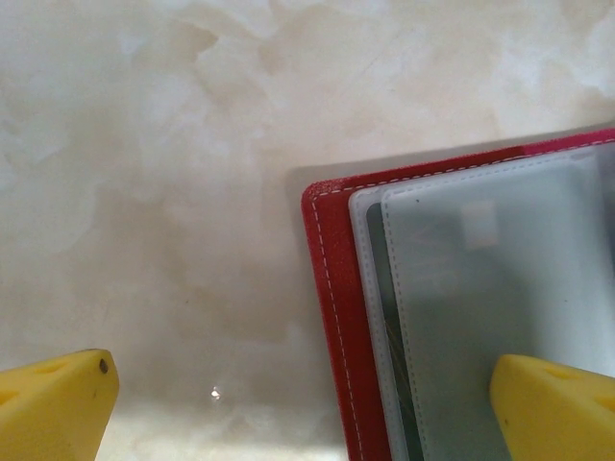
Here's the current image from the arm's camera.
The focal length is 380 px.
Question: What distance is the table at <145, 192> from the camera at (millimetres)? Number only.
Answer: 105

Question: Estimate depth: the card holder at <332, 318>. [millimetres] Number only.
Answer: 98

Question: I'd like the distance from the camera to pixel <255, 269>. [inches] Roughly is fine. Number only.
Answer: 4

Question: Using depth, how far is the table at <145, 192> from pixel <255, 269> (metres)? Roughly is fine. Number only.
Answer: 0.04

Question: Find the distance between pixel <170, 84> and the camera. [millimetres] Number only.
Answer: 103

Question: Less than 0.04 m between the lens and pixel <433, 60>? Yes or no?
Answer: No

